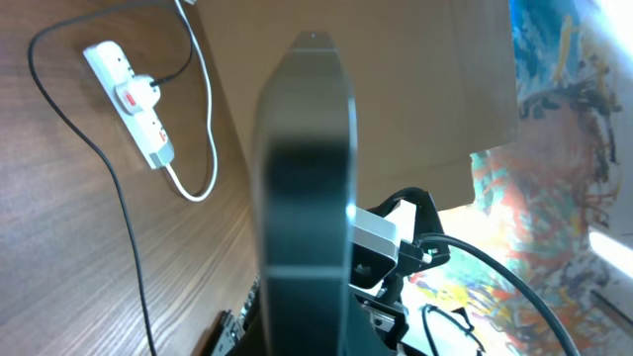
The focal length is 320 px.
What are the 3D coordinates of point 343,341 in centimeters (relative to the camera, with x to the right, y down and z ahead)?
(0.5, 3.3, 6.4)

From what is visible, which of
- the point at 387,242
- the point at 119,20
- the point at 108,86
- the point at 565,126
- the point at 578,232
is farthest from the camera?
the point at 578,232

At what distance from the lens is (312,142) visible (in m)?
0.05

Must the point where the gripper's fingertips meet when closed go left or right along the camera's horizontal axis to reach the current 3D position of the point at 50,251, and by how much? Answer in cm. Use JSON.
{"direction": "left", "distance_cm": 29.4}

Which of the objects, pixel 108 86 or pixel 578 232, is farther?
pixel 578 232

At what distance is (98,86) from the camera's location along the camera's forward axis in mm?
463

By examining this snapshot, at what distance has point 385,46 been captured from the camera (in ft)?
2.73

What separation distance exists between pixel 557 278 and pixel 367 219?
306.2 centimetres

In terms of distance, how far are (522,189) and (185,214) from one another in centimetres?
245.3

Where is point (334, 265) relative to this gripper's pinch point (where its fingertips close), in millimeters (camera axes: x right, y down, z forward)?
(4, -19, -41)

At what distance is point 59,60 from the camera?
0.41m

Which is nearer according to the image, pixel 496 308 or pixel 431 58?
pixel 431 58

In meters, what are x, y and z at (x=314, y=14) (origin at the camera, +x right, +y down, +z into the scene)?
(-0.008, -0.423, 0.820)

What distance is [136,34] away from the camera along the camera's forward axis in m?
0.58

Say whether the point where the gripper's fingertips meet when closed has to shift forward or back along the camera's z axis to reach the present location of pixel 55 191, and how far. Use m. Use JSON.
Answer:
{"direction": "forward", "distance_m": 0.276}

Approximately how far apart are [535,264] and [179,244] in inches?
108.84

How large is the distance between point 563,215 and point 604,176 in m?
0.37

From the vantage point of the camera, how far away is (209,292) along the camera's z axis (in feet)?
2.10

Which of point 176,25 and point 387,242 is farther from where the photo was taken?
point 176,25

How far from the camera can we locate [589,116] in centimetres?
215.9

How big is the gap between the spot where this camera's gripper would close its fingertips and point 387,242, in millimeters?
79

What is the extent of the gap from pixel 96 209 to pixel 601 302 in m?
3.42

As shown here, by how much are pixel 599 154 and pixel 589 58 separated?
26.04 inches

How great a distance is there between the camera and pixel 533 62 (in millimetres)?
2110

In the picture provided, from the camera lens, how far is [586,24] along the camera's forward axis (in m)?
2.02

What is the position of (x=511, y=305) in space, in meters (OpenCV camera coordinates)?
(1.587, 1.028, 2.589)

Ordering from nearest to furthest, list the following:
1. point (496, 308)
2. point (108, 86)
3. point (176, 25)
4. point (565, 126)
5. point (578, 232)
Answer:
point (108, 86)
point (176, 25)
point (565, 126)
point (578, 232)
point (496, 308)
